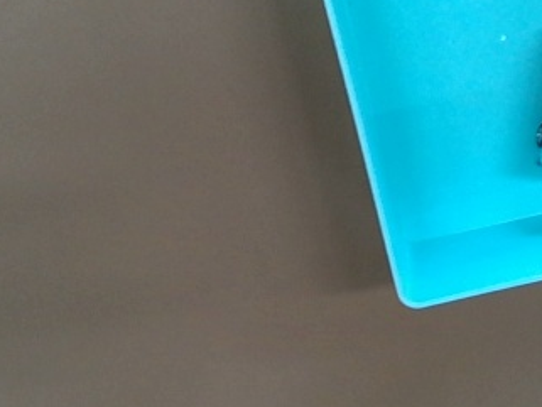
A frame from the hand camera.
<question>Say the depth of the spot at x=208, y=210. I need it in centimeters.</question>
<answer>Around 57 cm</answer>
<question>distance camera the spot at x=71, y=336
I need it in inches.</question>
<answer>Around 24 in</answer>
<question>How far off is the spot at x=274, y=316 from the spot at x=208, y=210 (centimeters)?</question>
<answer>Around 12 cm</answer>
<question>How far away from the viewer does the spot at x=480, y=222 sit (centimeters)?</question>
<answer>Around 55 cm</answer>
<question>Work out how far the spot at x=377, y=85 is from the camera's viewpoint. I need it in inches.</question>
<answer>Around 21 in</answer>
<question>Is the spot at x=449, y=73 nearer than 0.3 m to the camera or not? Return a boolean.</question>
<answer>False</answer>
